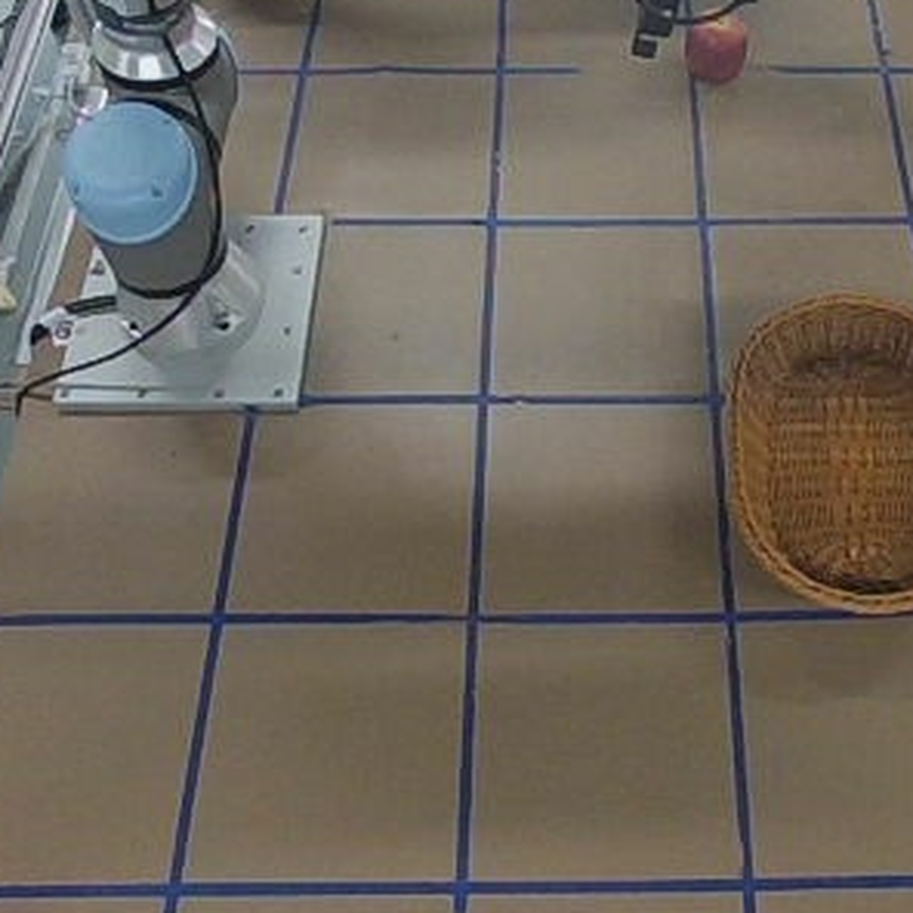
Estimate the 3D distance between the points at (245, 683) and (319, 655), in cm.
6.9
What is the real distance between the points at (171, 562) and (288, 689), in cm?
17.8
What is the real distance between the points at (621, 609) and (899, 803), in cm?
29.5
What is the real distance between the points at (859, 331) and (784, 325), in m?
0.08
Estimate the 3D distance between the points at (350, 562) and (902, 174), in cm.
77.4
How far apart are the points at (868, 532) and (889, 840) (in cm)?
28.1
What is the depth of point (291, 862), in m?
0.95
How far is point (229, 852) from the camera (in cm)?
96.1
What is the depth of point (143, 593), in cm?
107.8
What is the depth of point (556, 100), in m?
1.40
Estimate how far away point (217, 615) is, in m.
1.07
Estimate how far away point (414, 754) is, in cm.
100.2
